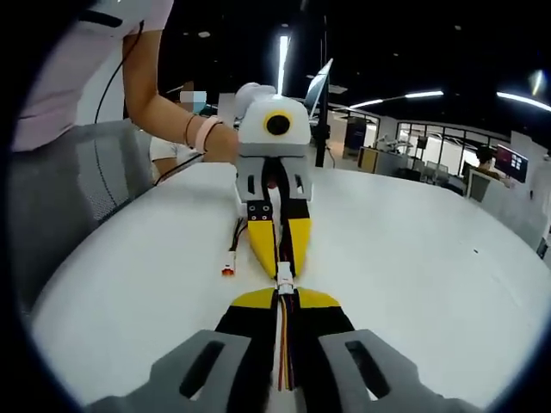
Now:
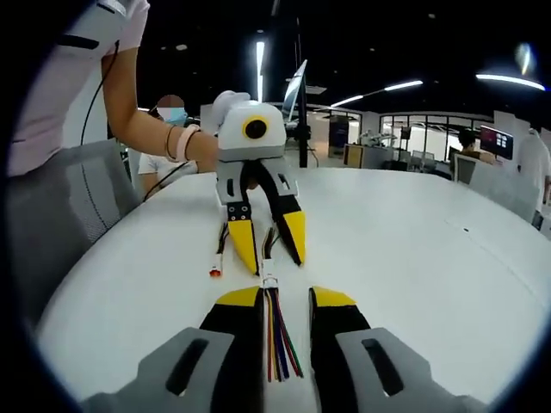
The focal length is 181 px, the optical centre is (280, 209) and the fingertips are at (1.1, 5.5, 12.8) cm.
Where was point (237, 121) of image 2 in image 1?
[259, 115]
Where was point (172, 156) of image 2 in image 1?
[190, 145]
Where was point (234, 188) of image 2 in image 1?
[255, 186]
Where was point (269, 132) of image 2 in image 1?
[291, 130]
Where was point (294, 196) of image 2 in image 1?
[306, 201]
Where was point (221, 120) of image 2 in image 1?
[243, 112]
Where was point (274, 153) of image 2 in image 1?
[296, 152]
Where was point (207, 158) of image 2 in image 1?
[227, 152]
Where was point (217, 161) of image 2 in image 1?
[237, 155]
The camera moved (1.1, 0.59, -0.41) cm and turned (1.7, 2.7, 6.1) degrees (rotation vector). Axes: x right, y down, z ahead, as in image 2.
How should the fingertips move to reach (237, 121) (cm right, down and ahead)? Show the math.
Match in image 1: (259, 115)
Lens distortion: small
Corrected for the turn = (259, 115) rotated by (-1.7, -2.7, -6.1) degrees = (241, 124)
Shift in x = 241 - 237 = 4 px, too small to triangulate
Depth by eye ≈ 16.3 cm
Right of the camera ≈ -4.4 cm
Down from the camera ≈ -8.8 cm
From the fingertips = (right, down, depth) - fingertips = (-4.4, -8.8, 16.3) - (1.1, 5.5, 12.8) = (-5.5, -14.3, 3.5) cm
Between the fingers? no
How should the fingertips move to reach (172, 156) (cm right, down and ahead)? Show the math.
Match in image 1: (190, 145)
Lens distortion: too large to triangulate
Depth by eye ≈ 25.2 cm
Right of the camera ≈ -17.9 cm
Down from the camera ≈ -8.8 cm
From the fingertips = (right, down, depth) - fingertips = (-17.9, -8.8, 25.2) - (1.1, 5.5, 12.8) = (-19.0, -14.3, 12.4) cm
Between the fingers? no
